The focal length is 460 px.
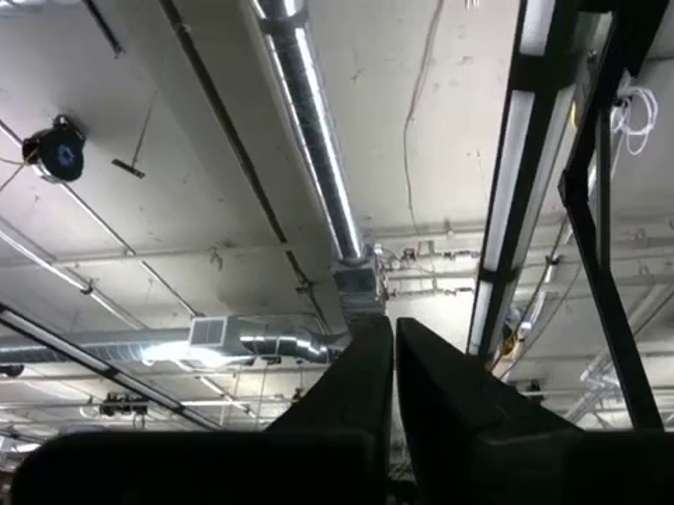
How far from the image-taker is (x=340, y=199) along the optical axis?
2531 mm

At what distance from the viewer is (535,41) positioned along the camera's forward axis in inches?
49.62

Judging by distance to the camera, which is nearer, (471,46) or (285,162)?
(471,46)

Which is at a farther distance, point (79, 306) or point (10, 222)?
point (79, 306)

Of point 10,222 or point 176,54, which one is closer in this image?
point 176,54

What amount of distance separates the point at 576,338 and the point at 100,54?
12.694 ft

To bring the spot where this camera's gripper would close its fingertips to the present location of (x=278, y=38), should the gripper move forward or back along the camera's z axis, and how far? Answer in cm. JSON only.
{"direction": "forward", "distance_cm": 166.8}

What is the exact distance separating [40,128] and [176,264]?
1.322 meters

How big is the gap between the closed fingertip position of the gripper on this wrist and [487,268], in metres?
2.208

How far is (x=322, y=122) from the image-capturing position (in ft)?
6.899

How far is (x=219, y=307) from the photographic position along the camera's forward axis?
13.027 ft

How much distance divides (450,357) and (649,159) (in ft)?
9.675

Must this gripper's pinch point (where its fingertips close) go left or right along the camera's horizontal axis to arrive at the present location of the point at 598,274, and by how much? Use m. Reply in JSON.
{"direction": "right", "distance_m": 0.478}

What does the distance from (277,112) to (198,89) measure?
402 millimetres

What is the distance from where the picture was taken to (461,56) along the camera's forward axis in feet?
6.819

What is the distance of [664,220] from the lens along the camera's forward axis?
277.9 cm

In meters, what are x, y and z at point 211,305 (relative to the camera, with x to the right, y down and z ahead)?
(-1.077, 0.454, 3.942)

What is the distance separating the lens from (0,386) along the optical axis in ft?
17.383

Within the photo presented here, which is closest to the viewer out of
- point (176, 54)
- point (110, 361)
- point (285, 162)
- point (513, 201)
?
point (513, 201)

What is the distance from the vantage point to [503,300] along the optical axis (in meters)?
2.372

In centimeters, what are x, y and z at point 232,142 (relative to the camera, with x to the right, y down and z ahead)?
(-58.1, -61.2, 255.7)

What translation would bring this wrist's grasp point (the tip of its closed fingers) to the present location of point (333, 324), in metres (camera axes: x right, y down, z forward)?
(-0.044, 0.640, 4.038)

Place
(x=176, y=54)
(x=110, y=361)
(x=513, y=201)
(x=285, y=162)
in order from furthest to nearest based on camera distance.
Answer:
(x=110, y=361) → (x=285, y=162) → (x=176, y=54) → (x=513, y=201)

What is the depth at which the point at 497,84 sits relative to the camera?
7.127 feet

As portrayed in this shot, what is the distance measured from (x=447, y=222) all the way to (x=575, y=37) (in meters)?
1.798

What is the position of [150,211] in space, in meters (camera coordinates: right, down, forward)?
(-1.243, -0.276, 3.084)

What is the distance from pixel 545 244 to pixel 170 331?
3.065 metres
